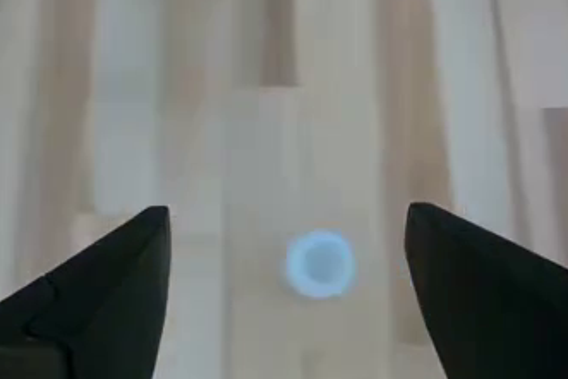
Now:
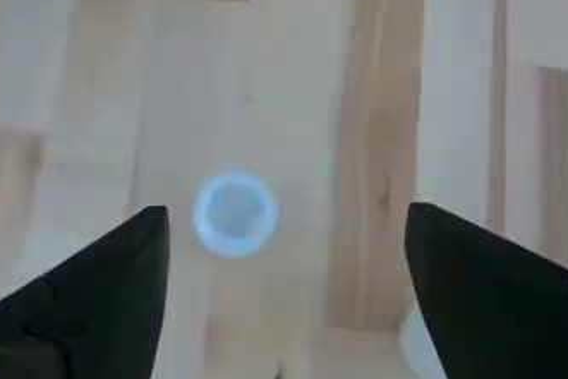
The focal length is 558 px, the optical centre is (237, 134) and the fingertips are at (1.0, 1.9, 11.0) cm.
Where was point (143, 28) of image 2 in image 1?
[216, 119]
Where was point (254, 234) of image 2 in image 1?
[338, 278]
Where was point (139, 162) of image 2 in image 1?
[228, 228]
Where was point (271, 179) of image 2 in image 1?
[341, 230]
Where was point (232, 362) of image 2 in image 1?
out of view
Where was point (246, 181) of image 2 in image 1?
[327, 237]
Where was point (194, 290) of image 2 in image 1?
[290, 326]
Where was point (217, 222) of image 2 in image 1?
[309, 272]
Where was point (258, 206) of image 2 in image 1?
[339, 256]
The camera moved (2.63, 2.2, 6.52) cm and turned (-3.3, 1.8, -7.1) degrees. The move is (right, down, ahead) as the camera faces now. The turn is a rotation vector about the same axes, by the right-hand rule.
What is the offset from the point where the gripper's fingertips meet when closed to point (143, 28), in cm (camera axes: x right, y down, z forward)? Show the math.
Match in image 1: (216, 119)
Lens distortion: small
Corrected for the turn = (216, 119) rotated by (3.3, -1.8, 7.1) degrees = (202, 83)
Parallax in x = 202 - 143 = 59 px
Pixels from centre = 202 - 237 = -35 px
Depth = (focal length * move right - pixels from centre * move ahead) / parallax = (558 * 2.63 - (-35) * 6.52) / 59 = (1467.54 - (-228.2)) / 59 = 1695.74 / 59 = 28.7 cm
Right of the camera = (x - centre x) * depth / focal length = (143 - 237) * 28.7 / 558 = -4.8 cm
Down from the camera = (y - centre y) * depth / focal length = (28 - 134) * 28.7 / 558 = -5.5 cm
Offset = (right, down, depth) - fingertips = (-4.8, -5.5, 28.7) - (1.0, 1.9, 11.0) = (-5.8, -7.4, 17.7) cm
Would closing now pinch that exact spot? no
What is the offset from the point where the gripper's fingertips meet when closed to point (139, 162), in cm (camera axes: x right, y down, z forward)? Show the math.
Match in image 1: (228, 228)
Lens distortion: small
Corrected for the turn = (228, 228) rotated by (3.3, -1.8, 7.1) degrees = (201, 193)
Parallax in x = 201 - 139 = 62 px
Pixels from centre = 201 - 237 = -36 px
Depth = (focal length * move right - pixels from centre * move ahead) / parallax = (558 * 2.63 - (-36) * 6.52) / 62 = (1467.54 - (-234.72)) / 62 = 1702.26 / 62 = 27.5 cm
Right of the camera = (x - centre x) * depth / focal length = (139 - 237) * 27.5 / 558 = -4.8 cm
Down from the camera = (y - centre y) * depth / focal length = (162 - 134) * 27.5 / 558 = 1.4 cm
Offset = (right, down, depth) - fingertips = (-4.8, 1.4, 27.5) - (1.0, 1.9, 11.0) = (-5.8, -0.5, 16.5) cm
Would closing now pinch that exact spot? no
